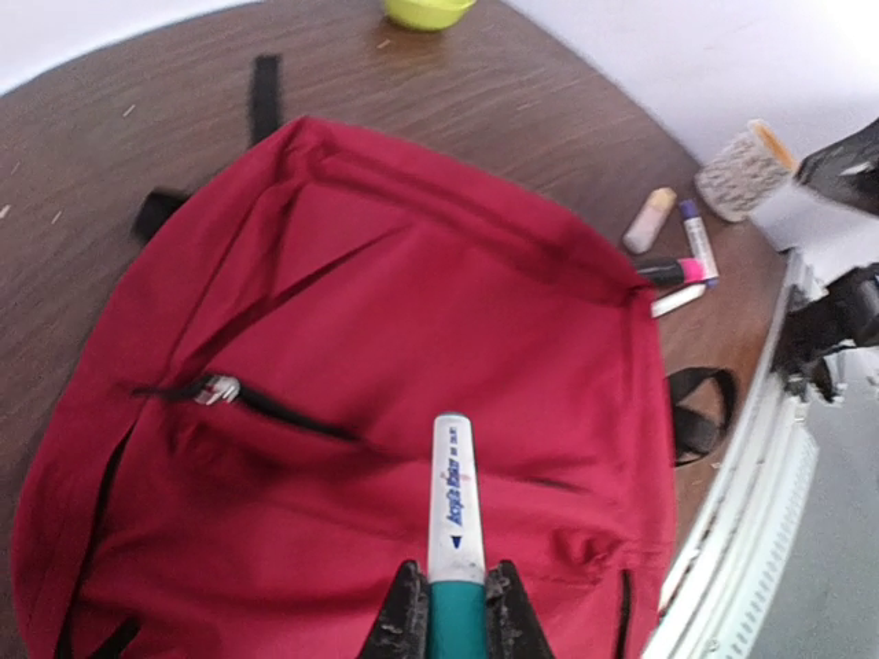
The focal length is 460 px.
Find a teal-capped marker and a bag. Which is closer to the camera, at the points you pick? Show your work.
Teal-capped marker: at (456, 552), depth ≈ 9.7 cm
Bag: at (371, 287), depth ≈ 23.5 cm
Compare the depths: 9.7 < 23.5
Closer to the camera: teal-capped marker
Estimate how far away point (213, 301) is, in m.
0.24
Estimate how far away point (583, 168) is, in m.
0.45
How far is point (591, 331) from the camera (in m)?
0.29
